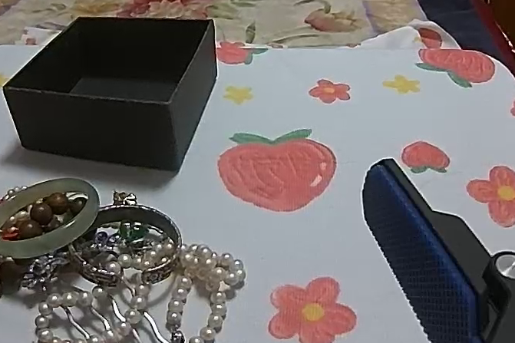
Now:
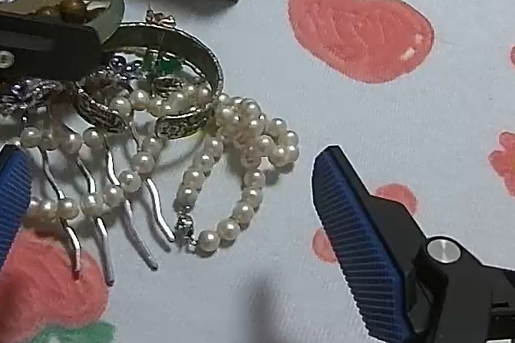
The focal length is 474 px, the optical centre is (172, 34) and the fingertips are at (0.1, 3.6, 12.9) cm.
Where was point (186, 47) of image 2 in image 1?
[149, 217]
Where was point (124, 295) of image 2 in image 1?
out of view
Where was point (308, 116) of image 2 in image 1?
[247, 246]
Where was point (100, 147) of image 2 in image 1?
[104, 298]
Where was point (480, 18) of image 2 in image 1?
[373, 133]
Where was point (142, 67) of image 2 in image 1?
[120, 237]
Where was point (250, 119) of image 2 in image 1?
[205, 258]
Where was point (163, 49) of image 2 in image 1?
[133, 221]
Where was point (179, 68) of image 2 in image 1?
[147, 232]
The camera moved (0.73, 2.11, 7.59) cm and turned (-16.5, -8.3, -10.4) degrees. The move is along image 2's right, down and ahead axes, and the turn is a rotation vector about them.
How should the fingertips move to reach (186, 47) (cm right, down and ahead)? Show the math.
Same point in image 1: (149, 217)
Lens distortion: too large to triangulate
Depth ≈ 19.8 cm
Right of the camera = (x − centre x) × depth ÷ focal length = (186 − 172) × 19.8 ÷ 474 = 0.6 cm
Down from the camera = (y − centre y) × depth ÷ focal length = (47 − 34) × 19.8 ÷ 474 = 0.5 cm
From the fingertips = (right, down, depth) − fingertips = (0.6, 0.5, 19.8) − (0.1, 3.6, 12.9) = (0.5, -3.1, 6.9) cm
Between the fingers? no
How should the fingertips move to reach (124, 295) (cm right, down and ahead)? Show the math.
Same point in image 1: out of view, so can't triangulate
Depth ≈ 13.4 cm
Right of the camera ≈ -1.5 cm
Down from the camera ≈ 8.3 cm
From the fingertips = (right, down, depth) − fingertips = (-1.5, 8.3, 13.4) − (0.1, 3.6, 12.9) = (-1.6, 4.7, 0.5) cm
Between the fingers? no
